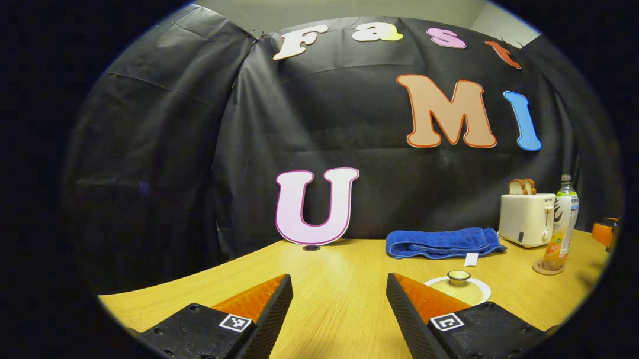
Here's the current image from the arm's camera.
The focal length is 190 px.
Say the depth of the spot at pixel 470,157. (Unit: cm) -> Approximately 57.1 cm
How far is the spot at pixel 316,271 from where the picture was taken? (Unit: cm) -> Approximately 41.6 cm
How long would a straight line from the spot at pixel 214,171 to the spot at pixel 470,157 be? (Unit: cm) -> Approximately 111.9 cm
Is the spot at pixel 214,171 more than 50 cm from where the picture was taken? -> Yep
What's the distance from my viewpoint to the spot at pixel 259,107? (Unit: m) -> Approximately 0.897 m
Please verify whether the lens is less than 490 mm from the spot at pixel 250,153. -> Nope
